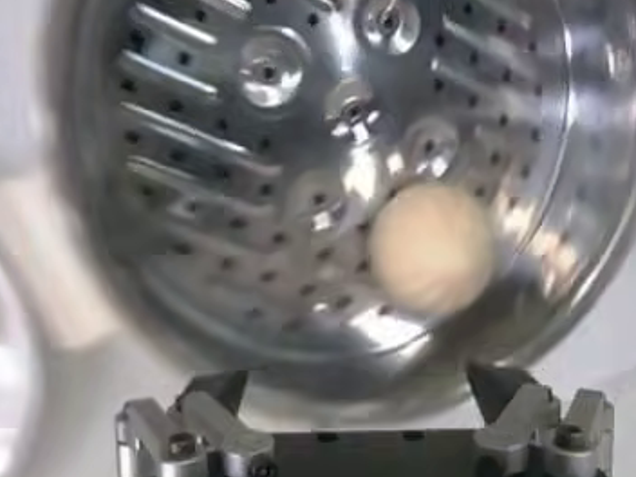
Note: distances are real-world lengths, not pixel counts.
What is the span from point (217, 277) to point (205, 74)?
107 millimetres

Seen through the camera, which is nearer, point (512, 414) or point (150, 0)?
point (512, 414)

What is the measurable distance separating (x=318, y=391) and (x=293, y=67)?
172mm

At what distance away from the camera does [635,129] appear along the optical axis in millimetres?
318

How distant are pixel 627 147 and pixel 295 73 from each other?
0.614ft

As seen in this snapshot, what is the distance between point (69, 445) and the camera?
0.48 metres

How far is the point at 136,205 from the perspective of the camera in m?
0.32

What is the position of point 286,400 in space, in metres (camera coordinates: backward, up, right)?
(-0.303, -0.082, -0.016)

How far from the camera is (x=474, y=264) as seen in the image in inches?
12.55

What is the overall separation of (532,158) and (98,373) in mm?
361

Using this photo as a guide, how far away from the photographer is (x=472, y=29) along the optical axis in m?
0.35

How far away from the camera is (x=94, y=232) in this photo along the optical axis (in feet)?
0.87

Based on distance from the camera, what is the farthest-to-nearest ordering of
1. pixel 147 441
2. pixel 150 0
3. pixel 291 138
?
pixel 291 138 → pixel 150 0 → pixel 147 441

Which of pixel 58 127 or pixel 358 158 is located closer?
pixel 58 127

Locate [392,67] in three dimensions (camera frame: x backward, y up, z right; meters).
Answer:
(-0.335, 0.096, 0.043)

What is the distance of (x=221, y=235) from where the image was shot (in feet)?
1.08

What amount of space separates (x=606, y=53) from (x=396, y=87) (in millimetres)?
120

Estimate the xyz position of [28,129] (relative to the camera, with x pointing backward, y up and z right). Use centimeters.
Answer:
(-42.8, 7.7, -20.4)

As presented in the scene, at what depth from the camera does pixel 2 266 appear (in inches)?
16.39

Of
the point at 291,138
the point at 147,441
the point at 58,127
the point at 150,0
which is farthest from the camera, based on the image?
the point at 291,138

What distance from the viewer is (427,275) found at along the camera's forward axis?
1.044 feet

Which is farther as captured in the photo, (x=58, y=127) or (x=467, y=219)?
(x=467, y=219)

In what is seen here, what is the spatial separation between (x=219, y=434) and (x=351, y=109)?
0.22 meters
